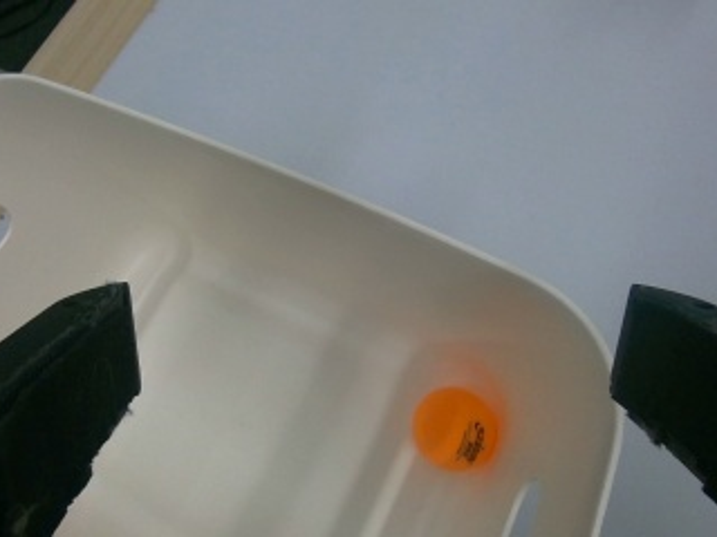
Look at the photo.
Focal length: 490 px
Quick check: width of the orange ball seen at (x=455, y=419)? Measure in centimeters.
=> 4.4
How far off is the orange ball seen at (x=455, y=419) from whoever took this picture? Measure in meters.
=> 0.255
